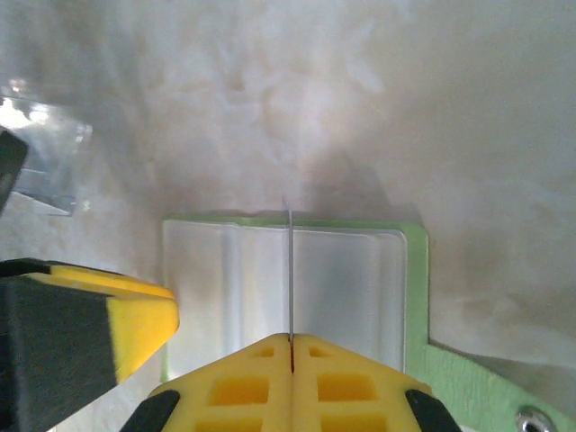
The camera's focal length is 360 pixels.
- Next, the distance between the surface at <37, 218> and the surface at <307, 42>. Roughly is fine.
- 37 cm
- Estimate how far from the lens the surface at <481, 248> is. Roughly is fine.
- 11 cm
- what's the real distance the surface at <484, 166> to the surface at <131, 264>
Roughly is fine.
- 23 cm
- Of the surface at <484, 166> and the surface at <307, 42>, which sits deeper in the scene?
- the surface at <307, 42>
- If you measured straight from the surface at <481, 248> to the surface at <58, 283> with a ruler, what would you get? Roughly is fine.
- 16 cm
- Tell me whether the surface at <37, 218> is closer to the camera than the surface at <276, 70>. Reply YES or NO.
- NO
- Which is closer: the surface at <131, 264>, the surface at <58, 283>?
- the surface at <58, 283>
